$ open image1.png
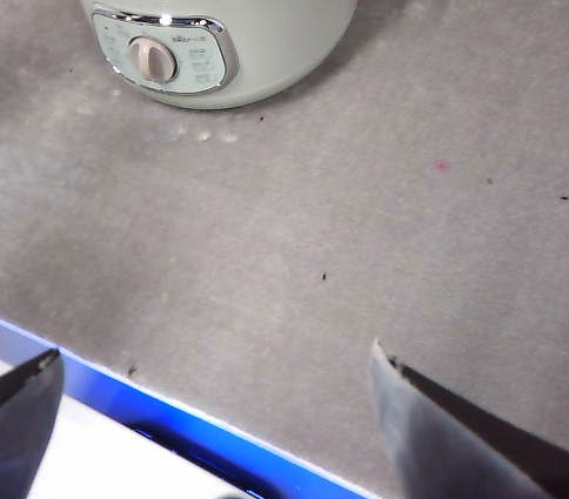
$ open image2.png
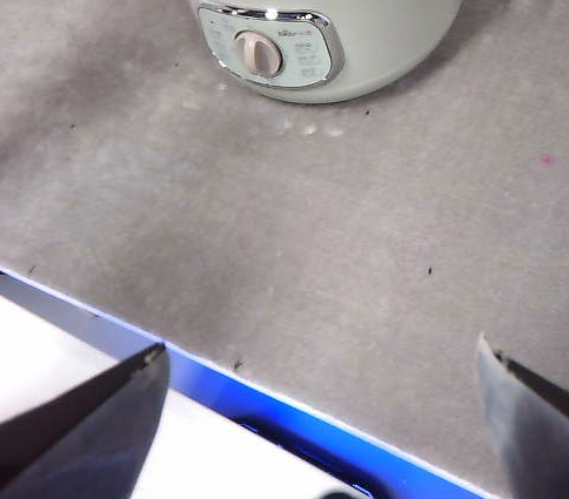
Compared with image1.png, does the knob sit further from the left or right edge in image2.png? Left.
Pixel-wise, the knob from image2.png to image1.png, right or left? Left.
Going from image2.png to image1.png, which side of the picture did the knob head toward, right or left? Left.
